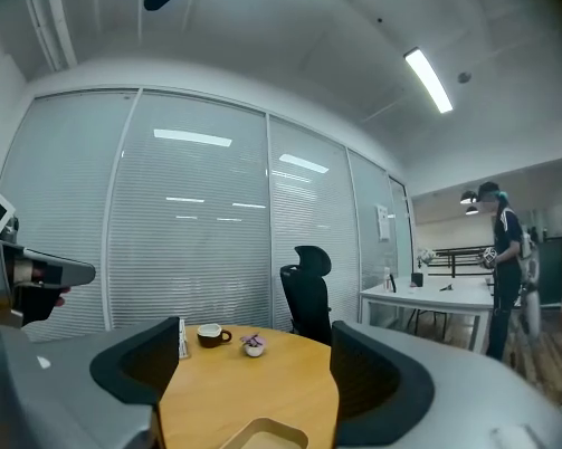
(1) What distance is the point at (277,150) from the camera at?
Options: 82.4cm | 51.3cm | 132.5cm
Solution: 132.5cm
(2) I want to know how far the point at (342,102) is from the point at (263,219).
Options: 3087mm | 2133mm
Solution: 2133mm
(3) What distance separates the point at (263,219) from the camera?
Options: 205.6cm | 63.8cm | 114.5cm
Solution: 114.5cm
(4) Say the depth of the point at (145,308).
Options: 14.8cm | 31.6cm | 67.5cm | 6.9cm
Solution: 67.5cm
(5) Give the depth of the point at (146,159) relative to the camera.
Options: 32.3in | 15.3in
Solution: 32.3in
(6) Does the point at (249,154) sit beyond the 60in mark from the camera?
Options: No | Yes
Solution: No
